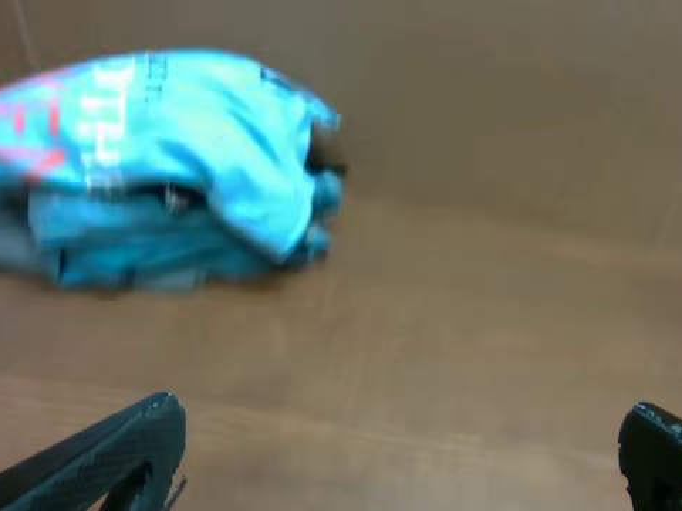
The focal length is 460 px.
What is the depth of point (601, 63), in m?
0.527
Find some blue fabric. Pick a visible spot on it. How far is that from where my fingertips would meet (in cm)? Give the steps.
Where the fingertips would meet: pixel (401, 419), depth ≈ 9.5 cm
Blue fabric: pixel (188, 119), depth ≈ 34.6 cm
Ahead = object depth - fingertip depth = 34.6 - 9.5 = 25.1 cm
Right of the fingertips ≈ -16.3 cm
Down from the fingertips ≈ -13.7 cm
Total distance = √(ahead² + right² + down²) = √(25.1² + (-16.3)² + (-13.7)²) = 32.9 cm
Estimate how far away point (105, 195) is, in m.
0.342
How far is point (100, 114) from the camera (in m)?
0.344
